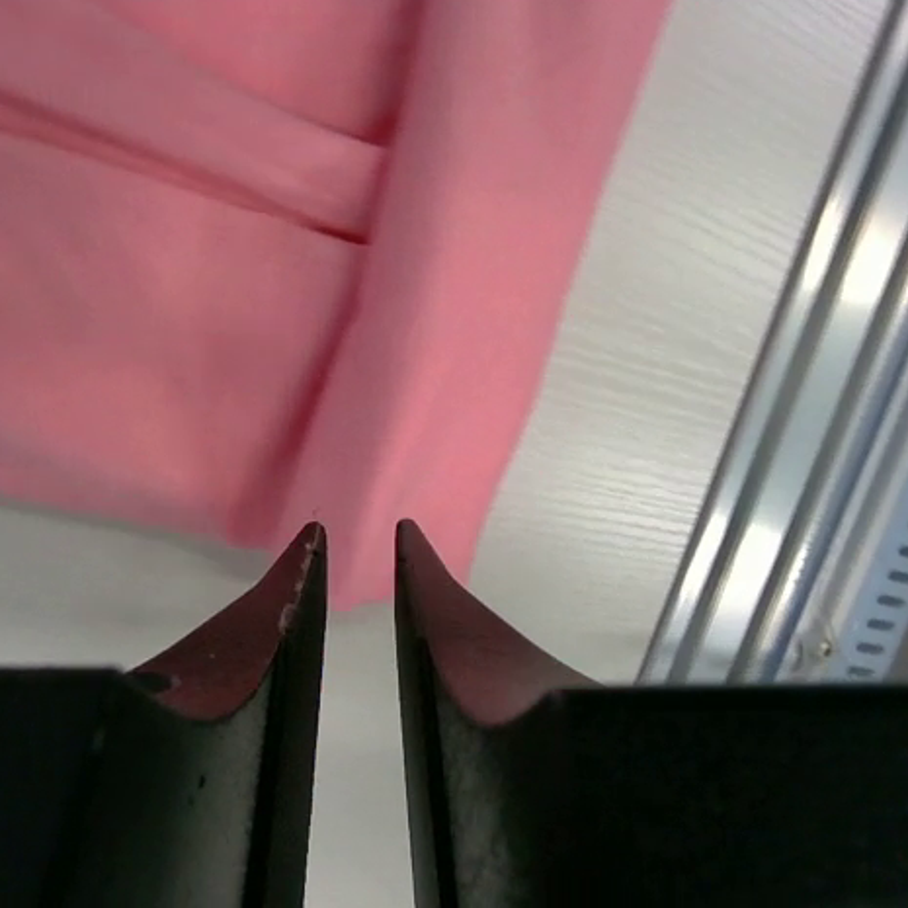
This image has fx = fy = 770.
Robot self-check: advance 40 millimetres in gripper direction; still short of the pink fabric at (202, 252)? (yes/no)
yes
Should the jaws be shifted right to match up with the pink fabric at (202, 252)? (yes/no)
no
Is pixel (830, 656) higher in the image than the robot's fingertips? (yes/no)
no
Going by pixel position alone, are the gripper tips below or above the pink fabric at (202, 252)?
below
